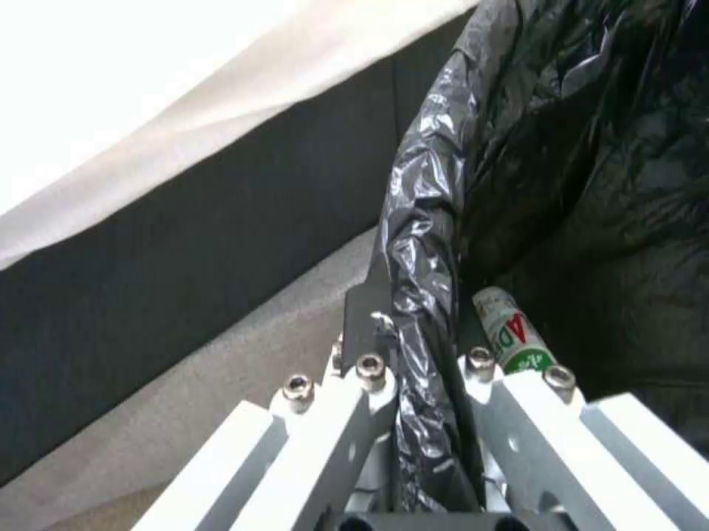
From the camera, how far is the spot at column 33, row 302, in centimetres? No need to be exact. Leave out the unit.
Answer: 23
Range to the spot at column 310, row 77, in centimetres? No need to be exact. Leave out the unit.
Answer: 25
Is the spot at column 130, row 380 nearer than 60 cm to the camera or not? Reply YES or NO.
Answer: YES.
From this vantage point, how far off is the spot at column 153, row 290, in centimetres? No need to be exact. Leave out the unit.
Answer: 27
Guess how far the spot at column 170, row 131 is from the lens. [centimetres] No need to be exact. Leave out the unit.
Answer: 20
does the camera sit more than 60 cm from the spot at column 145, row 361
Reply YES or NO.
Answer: NO.
